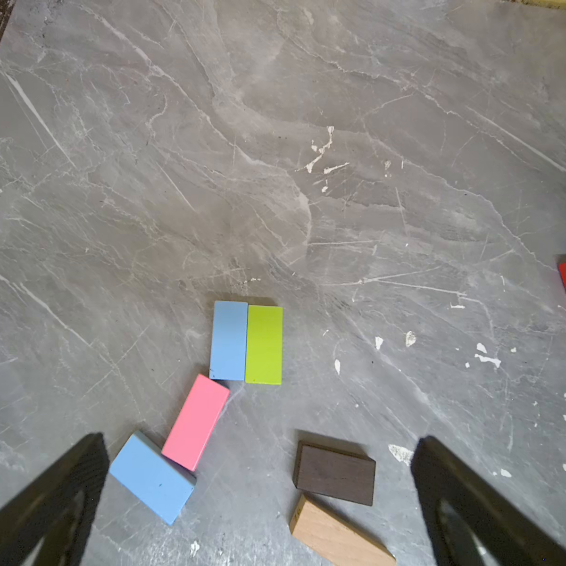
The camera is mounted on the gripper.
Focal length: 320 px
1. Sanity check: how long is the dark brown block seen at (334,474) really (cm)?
Estimated 6.1 cm.
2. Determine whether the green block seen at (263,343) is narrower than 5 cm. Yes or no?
Yes.
